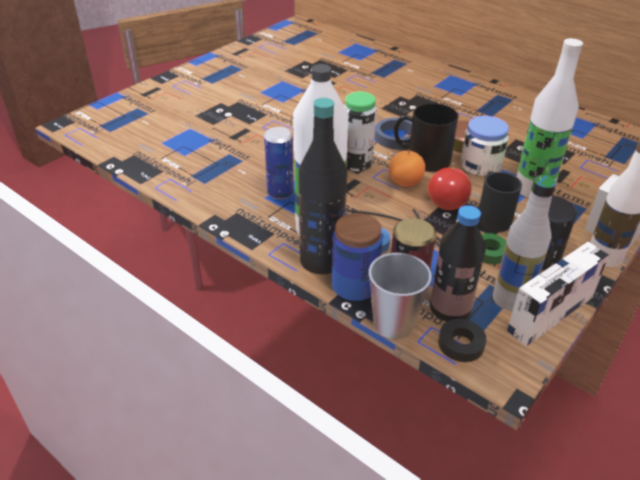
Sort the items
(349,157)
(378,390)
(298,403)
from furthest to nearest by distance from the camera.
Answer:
(378,390)
(349,157)
(298,403)

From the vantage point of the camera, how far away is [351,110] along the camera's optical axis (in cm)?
122.6

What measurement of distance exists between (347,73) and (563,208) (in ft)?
2.606

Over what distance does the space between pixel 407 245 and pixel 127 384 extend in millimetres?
478

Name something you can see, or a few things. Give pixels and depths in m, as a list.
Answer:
- bottle (551, 121): 1.138 m

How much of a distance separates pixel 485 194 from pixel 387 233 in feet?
0.618

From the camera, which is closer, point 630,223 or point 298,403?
point 298,403

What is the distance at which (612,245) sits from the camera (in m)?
1.068

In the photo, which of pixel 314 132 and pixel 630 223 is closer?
pixel 314 132

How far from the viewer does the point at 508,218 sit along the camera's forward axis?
1149 mm

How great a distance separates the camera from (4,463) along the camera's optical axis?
1772 mm

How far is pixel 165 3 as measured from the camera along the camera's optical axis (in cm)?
424.3

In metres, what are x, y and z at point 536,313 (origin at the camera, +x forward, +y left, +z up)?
(0.914, -0.310, -0.105)

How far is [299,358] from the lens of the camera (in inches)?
81.21

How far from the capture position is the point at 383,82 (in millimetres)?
1620

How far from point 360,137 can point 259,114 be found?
0.337 metres

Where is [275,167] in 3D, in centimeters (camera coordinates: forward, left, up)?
(118.6, 8.3, 13.5)

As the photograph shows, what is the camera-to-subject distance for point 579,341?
6.198 feet
